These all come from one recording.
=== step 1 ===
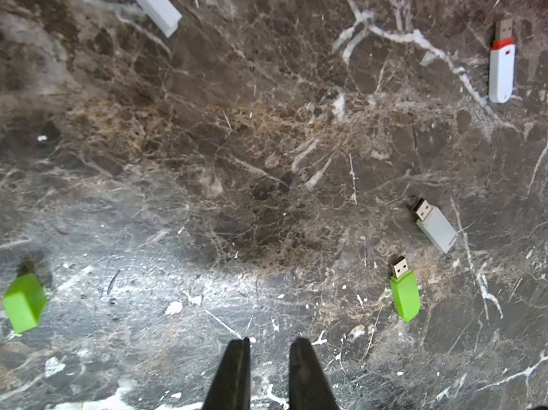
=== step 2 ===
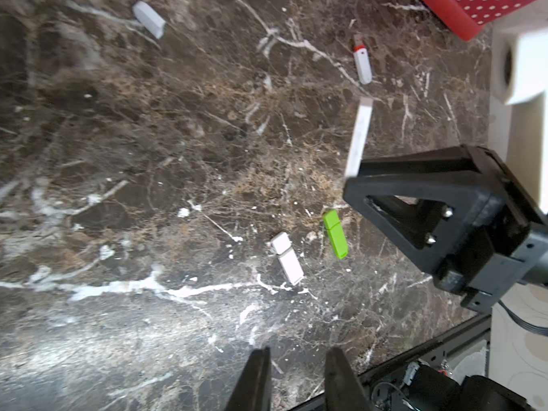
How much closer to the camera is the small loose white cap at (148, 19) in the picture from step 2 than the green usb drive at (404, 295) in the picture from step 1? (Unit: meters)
0.033m

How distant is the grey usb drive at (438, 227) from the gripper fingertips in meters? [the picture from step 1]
0.194m

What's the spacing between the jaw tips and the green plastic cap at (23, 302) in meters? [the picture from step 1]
0.109m

